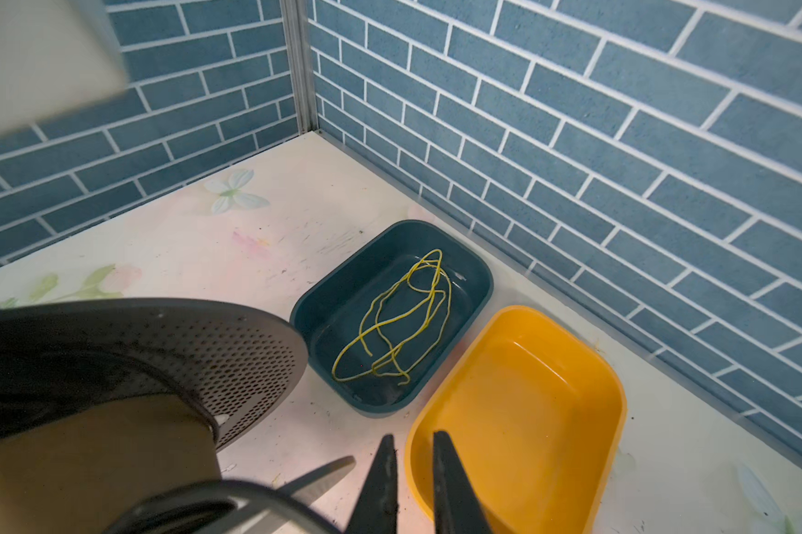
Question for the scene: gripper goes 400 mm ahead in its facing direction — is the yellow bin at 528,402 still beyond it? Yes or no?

no

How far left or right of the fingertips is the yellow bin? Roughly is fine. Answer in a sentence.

Seen from the wrist camera, the yellow bin is offset from the fingertips by 147 mm right.

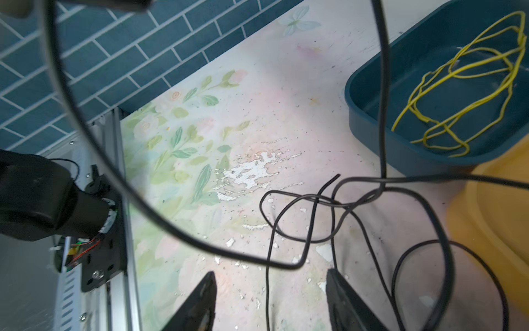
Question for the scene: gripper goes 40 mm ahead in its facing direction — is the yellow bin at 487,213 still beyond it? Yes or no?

yes

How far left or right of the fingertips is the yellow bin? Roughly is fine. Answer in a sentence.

Seen from the wrist camera, the yellow bin is offset from the fingertips by 186 mm right.

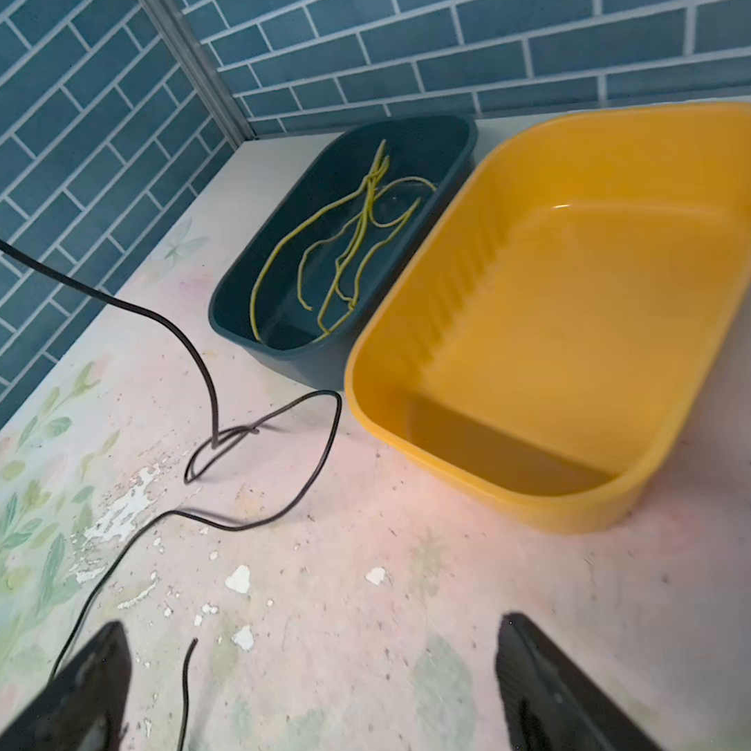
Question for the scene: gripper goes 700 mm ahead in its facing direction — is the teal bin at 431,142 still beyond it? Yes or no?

no

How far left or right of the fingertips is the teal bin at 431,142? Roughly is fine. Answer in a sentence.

Seen from the wrist camera, the teal bin at 431,142 is offset from the fingertips by 115 mm right.

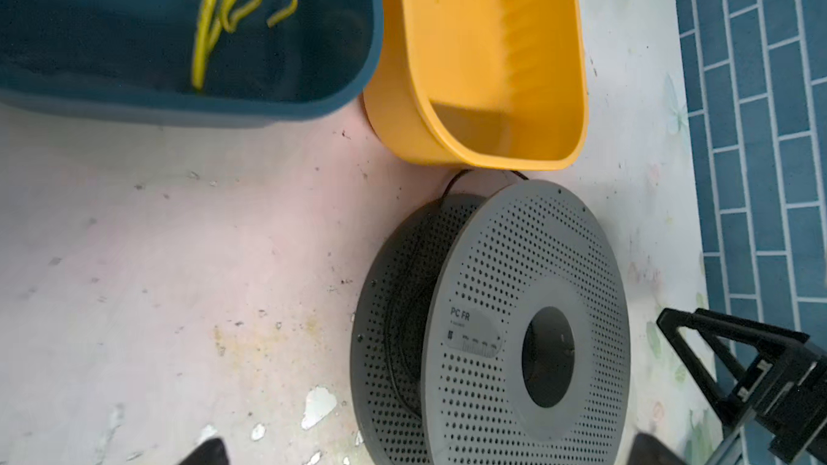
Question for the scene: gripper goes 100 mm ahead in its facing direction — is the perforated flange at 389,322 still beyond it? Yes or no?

yes

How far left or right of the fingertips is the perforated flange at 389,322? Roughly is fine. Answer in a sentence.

Seen from the wrist camera, the perforated flange at 389,322 is offset from the fingertips by 19 mm left.

